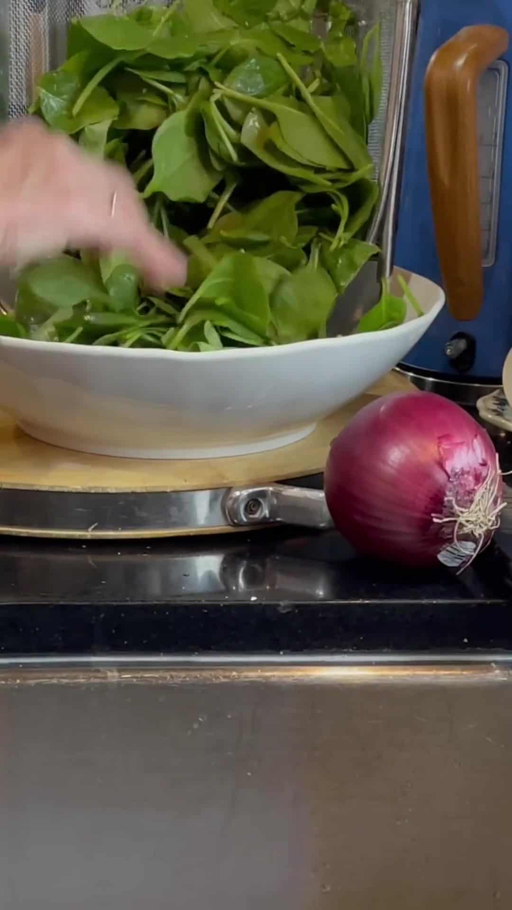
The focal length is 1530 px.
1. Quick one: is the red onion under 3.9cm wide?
nope
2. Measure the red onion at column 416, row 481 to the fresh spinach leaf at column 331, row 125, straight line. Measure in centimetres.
About 21.8cm.
